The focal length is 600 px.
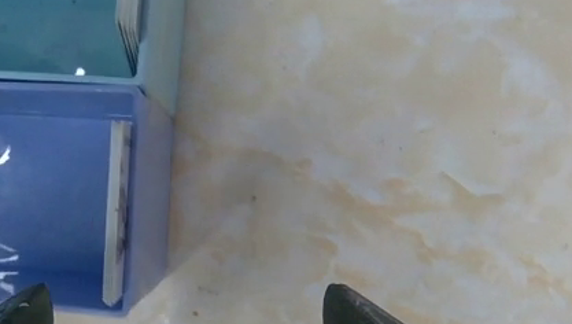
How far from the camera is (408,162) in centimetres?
25.9

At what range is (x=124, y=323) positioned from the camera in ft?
0.82

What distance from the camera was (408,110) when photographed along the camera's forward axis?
0.26m

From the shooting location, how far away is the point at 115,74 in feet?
0.84

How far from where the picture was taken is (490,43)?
0.866 feet

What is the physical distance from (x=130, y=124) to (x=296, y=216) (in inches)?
3.90

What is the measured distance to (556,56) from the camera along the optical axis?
264 mm

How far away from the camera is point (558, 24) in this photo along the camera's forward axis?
0.871ft

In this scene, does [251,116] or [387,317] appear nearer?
[387,317]

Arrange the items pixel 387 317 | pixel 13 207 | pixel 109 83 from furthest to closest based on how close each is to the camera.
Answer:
pixel 13 207
pixel 109 83
pixel 387 317

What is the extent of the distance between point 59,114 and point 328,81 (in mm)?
115

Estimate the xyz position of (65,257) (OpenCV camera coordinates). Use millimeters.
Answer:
(-97, 42, 249)

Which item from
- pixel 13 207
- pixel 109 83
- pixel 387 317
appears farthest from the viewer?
pixel 13 207

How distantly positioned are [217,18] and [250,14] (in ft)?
0.05

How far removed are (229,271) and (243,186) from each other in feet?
0.12

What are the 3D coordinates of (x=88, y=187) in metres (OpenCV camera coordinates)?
(-0.087, 0.011, 0.252)

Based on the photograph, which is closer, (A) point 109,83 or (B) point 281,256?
(A) point 109,83

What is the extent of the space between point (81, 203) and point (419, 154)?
146 mm

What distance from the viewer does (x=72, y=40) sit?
25.7cm

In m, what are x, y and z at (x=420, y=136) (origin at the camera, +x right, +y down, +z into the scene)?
(0.055, -0.010, 0.260)

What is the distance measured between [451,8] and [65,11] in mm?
166

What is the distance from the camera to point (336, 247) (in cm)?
25.5
